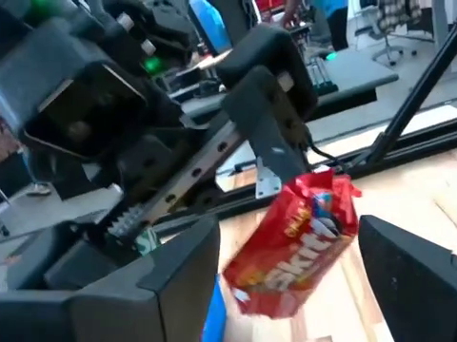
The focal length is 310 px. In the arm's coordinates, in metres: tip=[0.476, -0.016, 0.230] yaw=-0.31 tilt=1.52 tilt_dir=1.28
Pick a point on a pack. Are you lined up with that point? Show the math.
Pack: pixel (295, 245)
Where the gripper would land if lowered straight down: (291, 227)
Offset right in the picture ≈ 0.001 m
Offset up in the picture ≈ -0.008 m
Picture right, in the arm's axes = (cos(yaw), sin(yaw)) = (cos(-0.31), sin(-0.31)) = (0.952, -0.305)
Picture up, in the arm's axes = (-sin(yaw), cos(yaw)) = (0.305, 0.952)
Move = offset right × picture right + offset up × picture up = 0.001 × (0.952, -0.305) + (-0.008) × (0.305, 0.952) = (-0.001, -0.008) m
Goal = tip + move = (0.476, -0.016) + (-0.001, -0.008) = (0.475, -0.024) m
Length of the move = √((-0.001)² + (-0.008)²) = 0.008 m
Lined up (within 0.02 m)? 0.008 < 0.02, so yes
